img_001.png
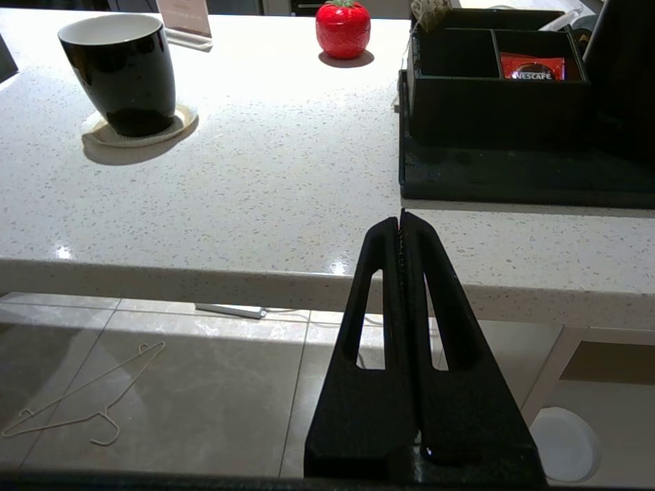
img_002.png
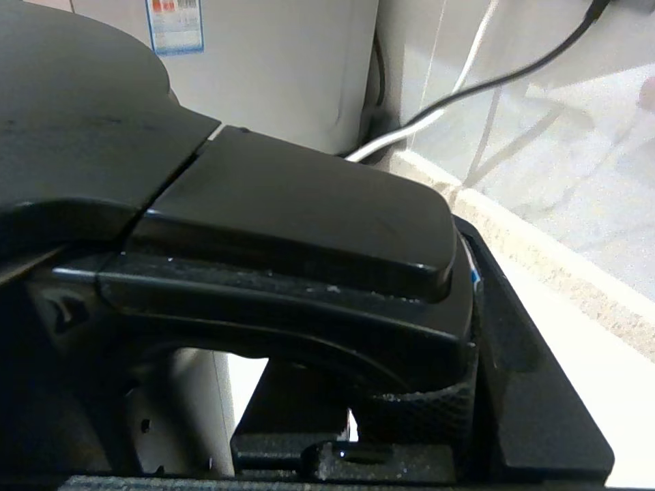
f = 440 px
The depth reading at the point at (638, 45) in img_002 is 34.9 centimetres.
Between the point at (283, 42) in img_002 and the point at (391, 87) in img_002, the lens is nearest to the point at (283, 42) in img_002.
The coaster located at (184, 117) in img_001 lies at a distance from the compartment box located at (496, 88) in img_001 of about 29.6 centimetres.
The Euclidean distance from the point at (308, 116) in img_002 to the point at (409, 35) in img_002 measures 15.4 centimetres.
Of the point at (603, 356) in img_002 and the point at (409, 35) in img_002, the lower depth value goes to the point at (603, 356) in img_002.
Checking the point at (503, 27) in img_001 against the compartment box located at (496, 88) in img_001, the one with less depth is the compartment box located at (496, 88) in img_001.
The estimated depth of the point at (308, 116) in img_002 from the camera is 52.9 centimetres.
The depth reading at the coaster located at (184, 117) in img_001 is 45.2 centimetres.
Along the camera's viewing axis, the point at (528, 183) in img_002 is 48.0 centimetres out.
